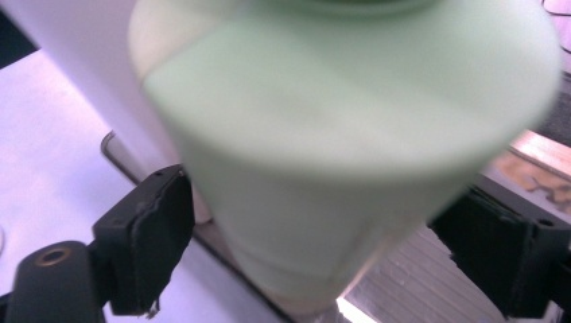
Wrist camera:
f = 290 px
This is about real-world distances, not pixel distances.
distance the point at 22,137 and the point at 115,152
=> 17.7 cm
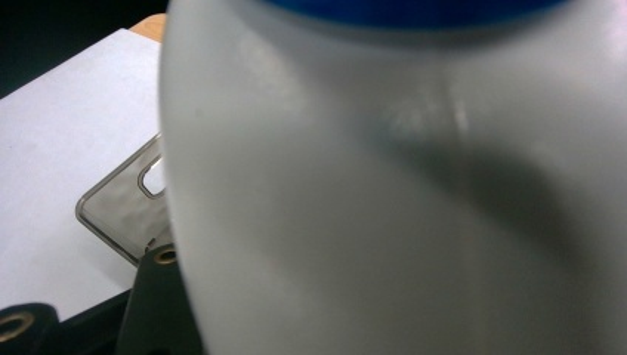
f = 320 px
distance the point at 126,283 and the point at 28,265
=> 7.7 cm
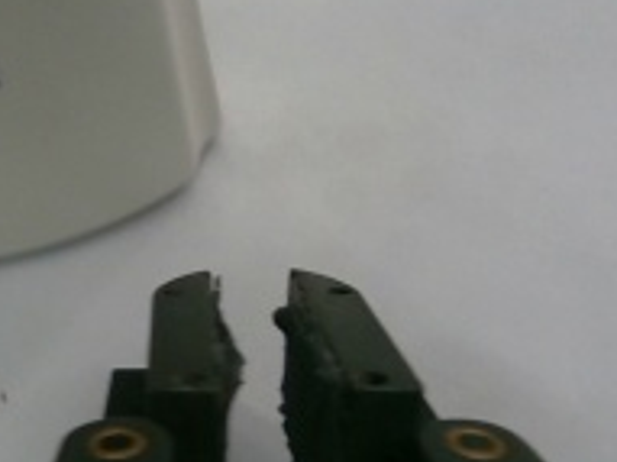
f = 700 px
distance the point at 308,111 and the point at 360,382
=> 10.8 cm
